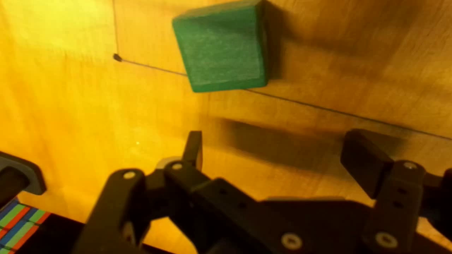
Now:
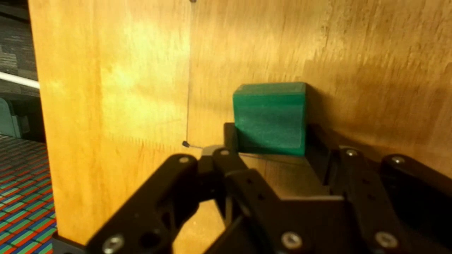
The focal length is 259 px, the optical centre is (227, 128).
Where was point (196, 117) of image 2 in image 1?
[126, 24]
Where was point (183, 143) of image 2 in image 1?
[114, 56]
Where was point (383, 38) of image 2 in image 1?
out of view
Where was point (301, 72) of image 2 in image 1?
out of view
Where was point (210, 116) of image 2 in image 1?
[143, 24]
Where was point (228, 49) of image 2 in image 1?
out of view
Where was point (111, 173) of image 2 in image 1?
[35, 86]
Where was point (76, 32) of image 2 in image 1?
out of view
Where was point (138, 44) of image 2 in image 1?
out of view
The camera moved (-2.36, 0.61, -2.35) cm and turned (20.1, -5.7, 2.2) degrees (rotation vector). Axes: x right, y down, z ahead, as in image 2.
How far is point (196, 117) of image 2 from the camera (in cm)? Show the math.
In image 1: (126, 24)
Lens distortion: small
Without the rotation = (126, 24) rotated by (-20.1, 5.7, -2.2) degrees = (159, 125)
Disparity in x = 159 − 196 = -37 px
Pixels from centre = 159 − 227 = -68 px
Depth = (focal length × move right − pixels from centre × move ahead) / disparity = (259 × (-2.36) − (-68) × (-2.35)) / (-37) = (-611.24 − 159.8) / (-37) = -771.04 / (-37) = 20.8 cm
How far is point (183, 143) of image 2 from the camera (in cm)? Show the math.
In image 1: (114, 56)
Lens distortion: small
Without the rotation = (114, 56) rotated by (-20.1, 5.7, -2.2) degrees = (146, 153)
Disparity in x = 146 − 183 = -37 px
Pixels from centre = 146 − 227 = -81 px
Depth = (focal length × move right − pixels from centre × move ahead) / disparity = (259 × (-2.36) − (-81) × (-2.35)) / (-37) = (-611.24 − 190.35) / (-37) = -801.59 / (-37) = 21.7 cm
